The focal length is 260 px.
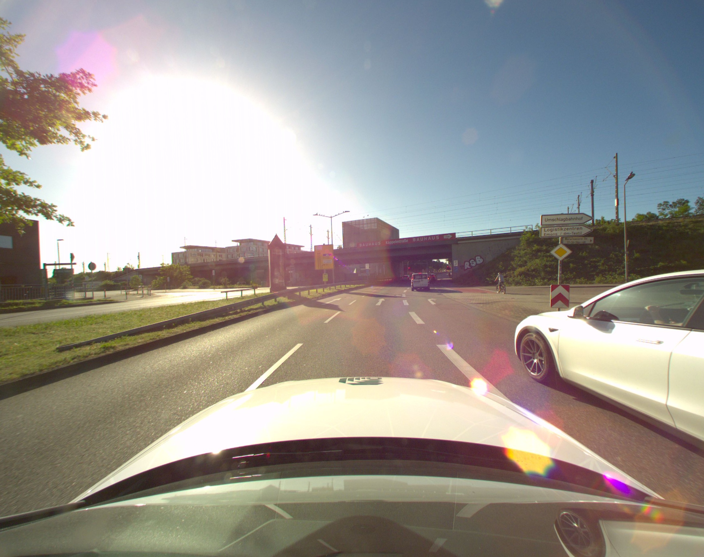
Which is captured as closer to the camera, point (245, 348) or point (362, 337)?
point (245, 348)

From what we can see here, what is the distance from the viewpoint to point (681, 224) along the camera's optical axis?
2841cm

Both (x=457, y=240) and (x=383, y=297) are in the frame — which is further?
(x=457, y=240)

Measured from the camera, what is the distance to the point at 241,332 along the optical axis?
307 inches

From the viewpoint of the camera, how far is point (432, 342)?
6.37 meters

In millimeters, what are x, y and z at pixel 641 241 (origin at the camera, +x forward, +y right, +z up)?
(28050, 30292, 3686)

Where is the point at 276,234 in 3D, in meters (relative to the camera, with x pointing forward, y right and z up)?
(24.49, -7.47, 3.88)

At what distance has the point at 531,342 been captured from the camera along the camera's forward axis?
3.97 meters

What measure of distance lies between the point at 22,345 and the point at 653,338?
10.9 meters

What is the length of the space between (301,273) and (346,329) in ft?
186

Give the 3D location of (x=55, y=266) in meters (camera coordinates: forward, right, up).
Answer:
(21.93, -25.08, 0.89)

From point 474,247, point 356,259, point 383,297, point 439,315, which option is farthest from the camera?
point 356,259

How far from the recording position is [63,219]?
20.0ft

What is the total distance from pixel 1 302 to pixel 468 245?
45708mm

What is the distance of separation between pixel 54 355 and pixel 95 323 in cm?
471

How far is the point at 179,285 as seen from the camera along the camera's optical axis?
63856 mm

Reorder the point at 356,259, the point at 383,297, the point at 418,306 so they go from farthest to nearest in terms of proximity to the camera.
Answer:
the point at 356,259, the point at 383,297, the point at 418,306

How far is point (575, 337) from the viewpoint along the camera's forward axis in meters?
3.13

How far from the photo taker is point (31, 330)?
729cm

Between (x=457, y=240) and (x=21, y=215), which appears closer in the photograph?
(x=21, y=215)

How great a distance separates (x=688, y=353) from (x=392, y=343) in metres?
4.72

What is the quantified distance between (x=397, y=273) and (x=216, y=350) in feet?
216

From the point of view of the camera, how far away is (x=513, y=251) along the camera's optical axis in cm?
3492
